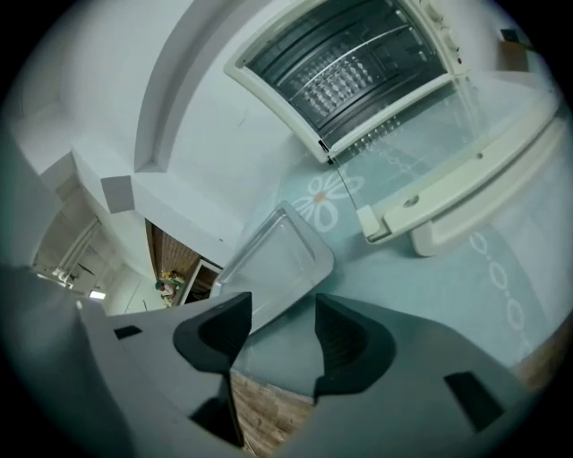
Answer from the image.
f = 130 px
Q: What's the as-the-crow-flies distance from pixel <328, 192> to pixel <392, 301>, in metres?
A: Roughly 0.180 meters
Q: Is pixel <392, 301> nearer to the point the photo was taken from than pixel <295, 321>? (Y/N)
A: Y
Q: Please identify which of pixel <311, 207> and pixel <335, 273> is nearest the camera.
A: Pixel <335, 273>
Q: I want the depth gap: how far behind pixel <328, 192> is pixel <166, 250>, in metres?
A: Roughly 1.399 meters
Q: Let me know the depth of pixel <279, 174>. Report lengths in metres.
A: Roughly 0.670 meters
